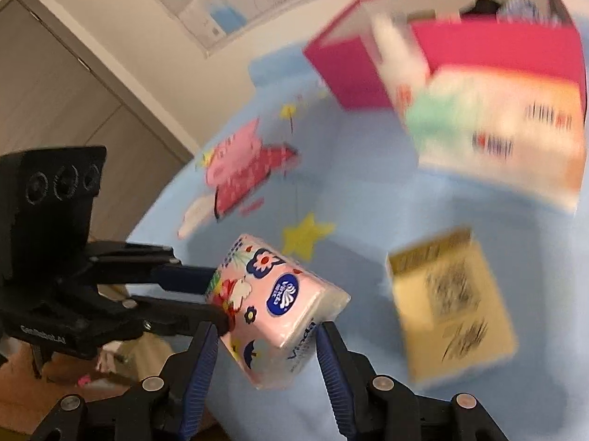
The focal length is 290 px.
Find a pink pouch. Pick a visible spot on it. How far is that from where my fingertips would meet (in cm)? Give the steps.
Where the fingertips would meet: pixel (269, 335), depth ≈ 12.9 cm
Pink pouch: pixel (274, 303), depth ≈ 12.3 cm
Ahead = object depth - fingertip depth = 12.3 - 12.9 = -0.6 cm
Right of the fingertips ≈ 0.2 cm
Down from the fingertips ≈ -1.6 cm
Total distance = √(ahead² + right² + down²) = √((-0.6)² + 0.2² + (-1.6)²) = 1.7 cm
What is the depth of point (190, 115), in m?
1.20
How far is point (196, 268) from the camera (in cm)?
18.0
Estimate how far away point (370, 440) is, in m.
0.06
